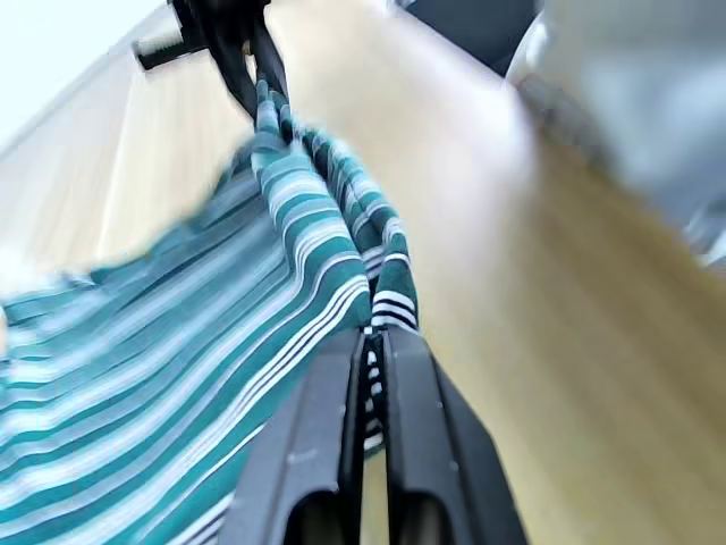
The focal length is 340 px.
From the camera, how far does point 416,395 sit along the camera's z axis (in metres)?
0.066

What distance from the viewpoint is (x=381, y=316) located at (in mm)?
101

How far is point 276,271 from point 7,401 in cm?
18.7

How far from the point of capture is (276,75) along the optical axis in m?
0.208

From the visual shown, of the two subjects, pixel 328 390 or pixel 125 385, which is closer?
pixel 328 390

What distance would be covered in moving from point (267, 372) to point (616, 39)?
205 millimetres

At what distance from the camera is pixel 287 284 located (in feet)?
0.539

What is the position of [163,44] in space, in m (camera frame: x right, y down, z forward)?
(-0.127, -0.155, 0.211)

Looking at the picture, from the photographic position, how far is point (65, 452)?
0.175 metres

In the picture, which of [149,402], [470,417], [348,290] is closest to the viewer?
[470,417]

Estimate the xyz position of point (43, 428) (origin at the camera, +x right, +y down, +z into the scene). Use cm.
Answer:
(-17.8, 7.3, 18.5)

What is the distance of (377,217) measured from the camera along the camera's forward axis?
0.166 m

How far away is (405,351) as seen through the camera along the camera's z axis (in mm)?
76

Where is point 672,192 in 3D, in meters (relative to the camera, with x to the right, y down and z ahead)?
(0.130, -0.044, 0.147)

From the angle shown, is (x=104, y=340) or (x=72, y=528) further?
(x=104, y=340)

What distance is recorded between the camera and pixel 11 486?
0.168 metres

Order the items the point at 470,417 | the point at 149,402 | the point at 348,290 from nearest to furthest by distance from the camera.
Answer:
1. the point at 470,417
2. the point at 348,290
3. the point at 149,402

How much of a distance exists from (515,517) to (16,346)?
0.314 m

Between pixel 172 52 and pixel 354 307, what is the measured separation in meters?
0.212

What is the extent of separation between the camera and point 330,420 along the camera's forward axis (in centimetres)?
6.3

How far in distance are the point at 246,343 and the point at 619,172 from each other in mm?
191

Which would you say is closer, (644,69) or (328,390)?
(328,390)

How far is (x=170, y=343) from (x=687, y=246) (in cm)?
24.4
